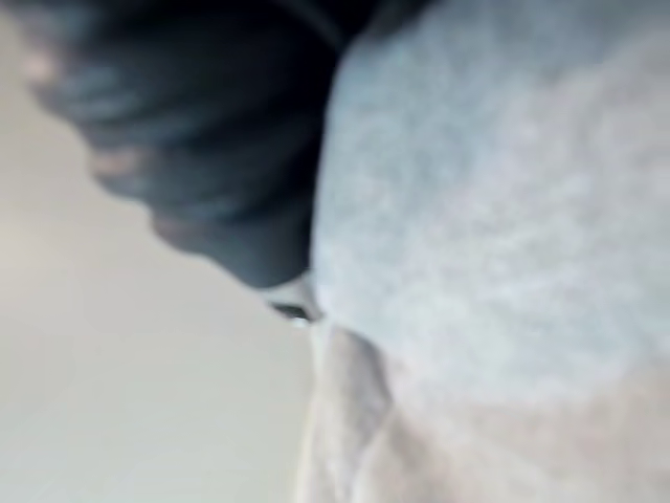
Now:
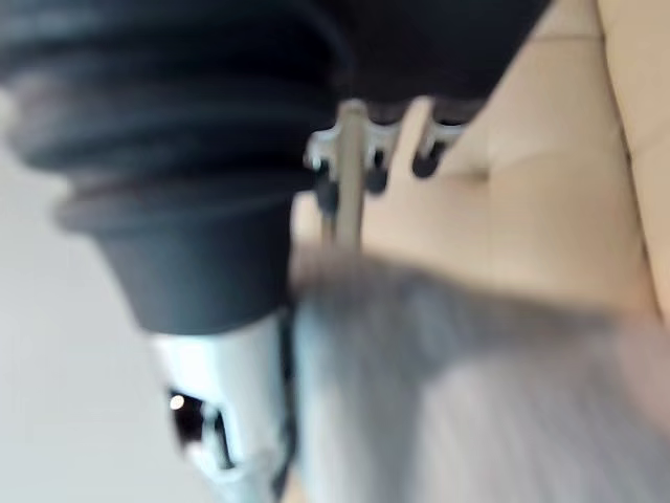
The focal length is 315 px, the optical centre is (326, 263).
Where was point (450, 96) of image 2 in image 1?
moved
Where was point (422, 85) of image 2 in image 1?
moved
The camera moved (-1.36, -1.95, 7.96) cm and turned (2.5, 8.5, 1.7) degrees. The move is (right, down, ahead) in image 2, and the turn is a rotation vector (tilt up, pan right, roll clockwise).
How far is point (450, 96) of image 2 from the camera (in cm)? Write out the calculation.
In image 1: it moved, so can't triangulate
Depth by eye ≈ 6.7 cm
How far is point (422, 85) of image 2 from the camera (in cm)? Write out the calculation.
In image 1: it moved, so can't triangulate
Depth by eye ≈ 6.3 cm
